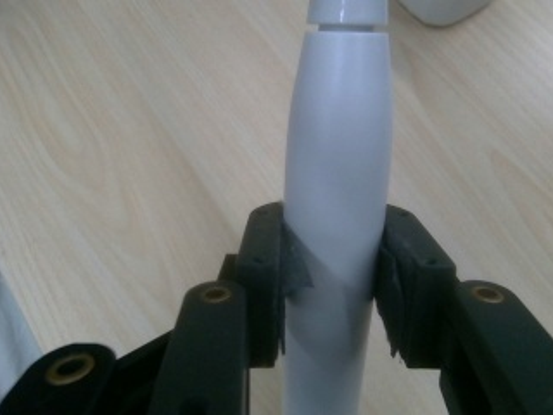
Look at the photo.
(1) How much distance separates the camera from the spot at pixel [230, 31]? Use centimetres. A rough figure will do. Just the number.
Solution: 24
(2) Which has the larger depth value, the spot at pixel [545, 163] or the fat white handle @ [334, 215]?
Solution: spot at pixel [545, 163]
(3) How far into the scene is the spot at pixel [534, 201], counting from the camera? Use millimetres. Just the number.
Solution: 205
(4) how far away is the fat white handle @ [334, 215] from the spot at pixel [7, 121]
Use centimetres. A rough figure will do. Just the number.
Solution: 22
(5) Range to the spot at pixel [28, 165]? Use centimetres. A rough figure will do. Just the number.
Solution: 21
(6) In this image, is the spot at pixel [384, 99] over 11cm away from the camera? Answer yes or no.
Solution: No
